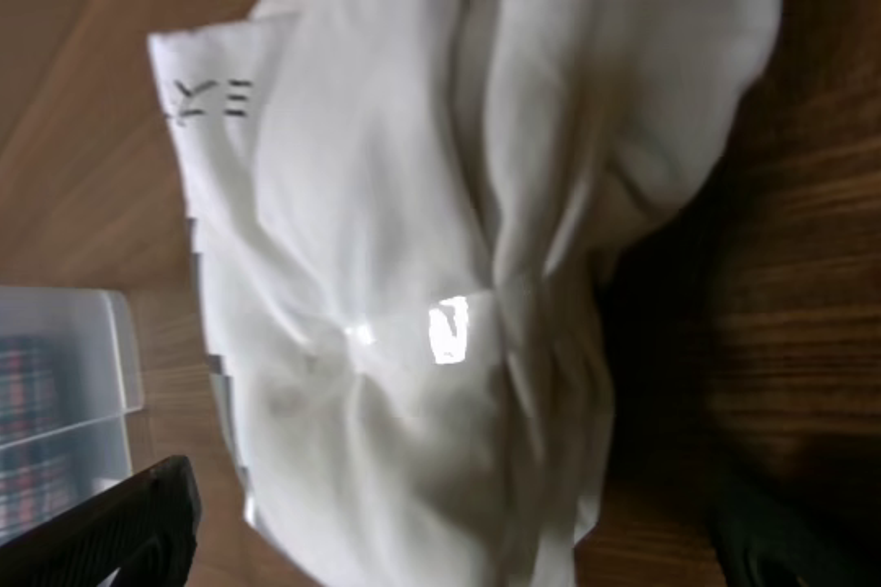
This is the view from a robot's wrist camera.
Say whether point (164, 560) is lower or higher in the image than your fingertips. lower
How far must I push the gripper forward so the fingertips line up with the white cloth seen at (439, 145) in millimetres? about 24 millimeters
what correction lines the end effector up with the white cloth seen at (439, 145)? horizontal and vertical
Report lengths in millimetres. 4 millimeters to the left, then 56 millimeters up
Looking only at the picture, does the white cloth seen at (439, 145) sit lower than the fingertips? no
